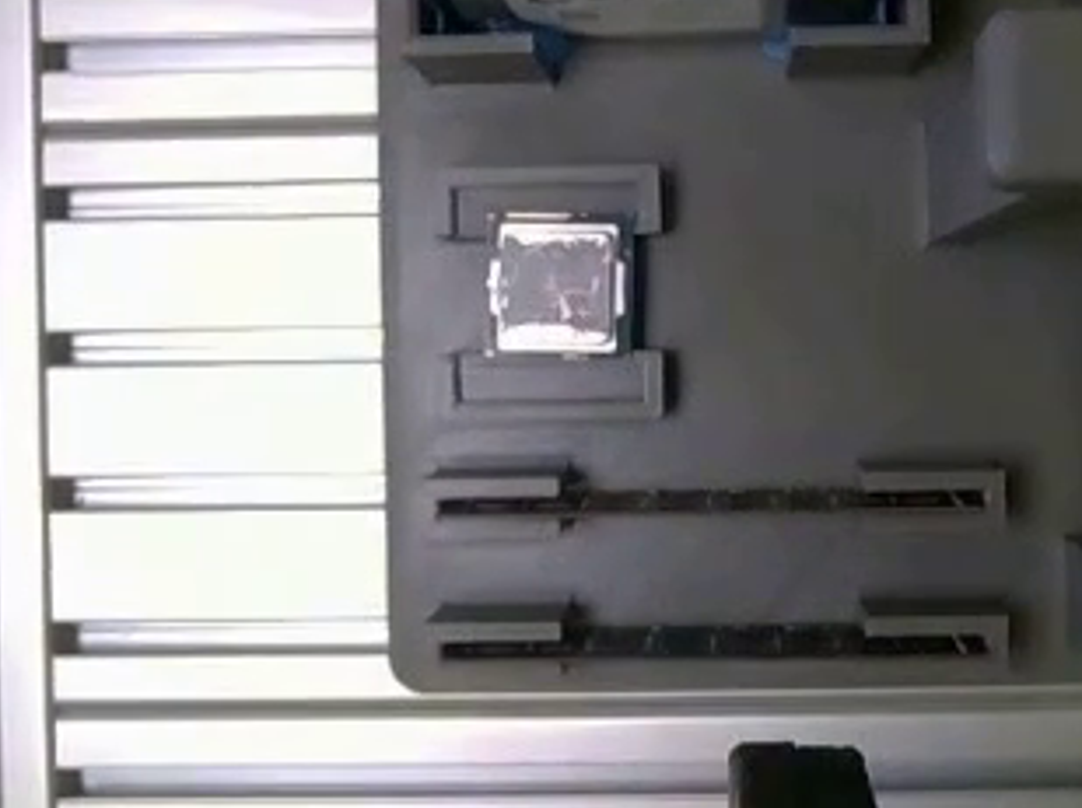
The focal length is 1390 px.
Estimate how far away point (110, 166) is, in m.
0.370
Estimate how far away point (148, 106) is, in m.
0.370
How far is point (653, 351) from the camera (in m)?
0.351
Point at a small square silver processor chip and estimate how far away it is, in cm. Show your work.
Pixel: (555, 267)
Opposite edges: (488, 285), (628, 285)
Span in the image = 628 - 488 = 140 px
Actual span ≈ 3.5 cm
Distance from the camera = focal length × actual span / span in the image = 1390 × 3.5 / 140 = 34.8 cm
